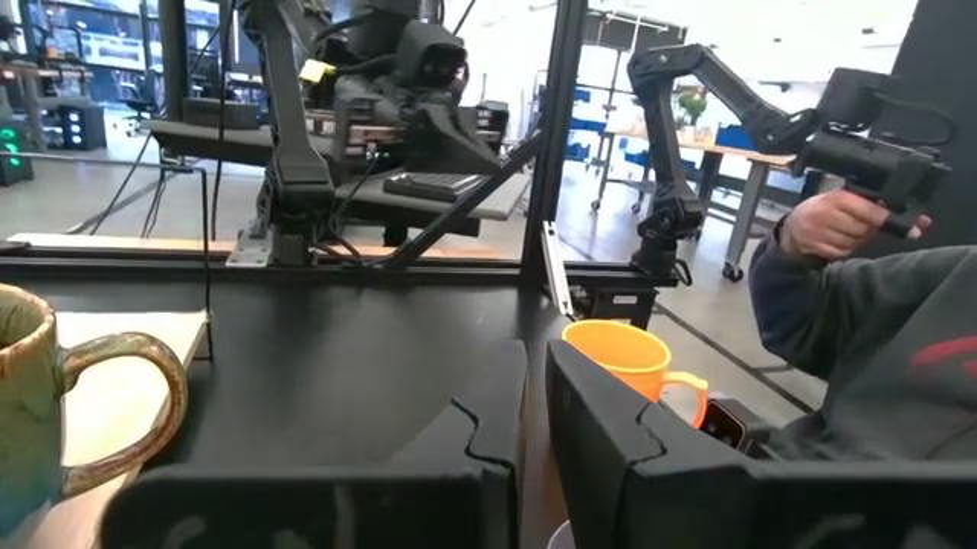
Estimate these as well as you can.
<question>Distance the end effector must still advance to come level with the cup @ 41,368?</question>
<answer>6.5 cm</answer>
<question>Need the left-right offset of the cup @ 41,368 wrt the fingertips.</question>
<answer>left: 18.1 cm</answer>
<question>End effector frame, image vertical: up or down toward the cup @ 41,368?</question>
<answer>down</answer>
